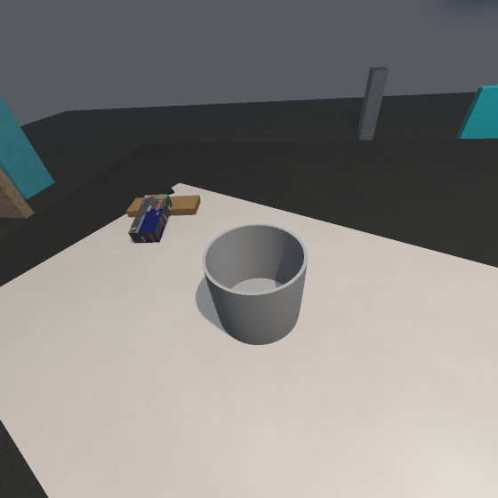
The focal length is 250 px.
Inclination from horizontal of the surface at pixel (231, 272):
87 deg
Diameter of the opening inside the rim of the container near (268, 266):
0.09 m
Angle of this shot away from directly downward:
49 deg
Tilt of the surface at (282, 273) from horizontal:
87 deg
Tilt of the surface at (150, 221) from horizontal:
10 deg
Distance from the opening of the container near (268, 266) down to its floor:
0.08 m
